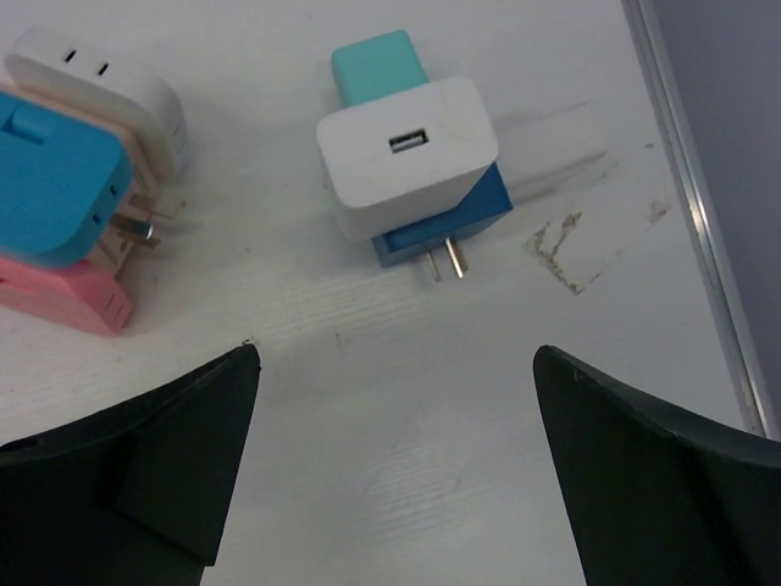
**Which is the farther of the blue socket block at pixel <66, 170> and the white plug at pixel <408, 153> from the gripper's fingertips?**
the blue socket block

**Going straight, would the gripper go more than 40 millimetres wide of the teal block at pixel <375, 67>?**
no

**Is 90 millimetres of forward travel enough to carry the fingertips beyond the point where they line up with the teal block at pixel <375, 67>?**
no

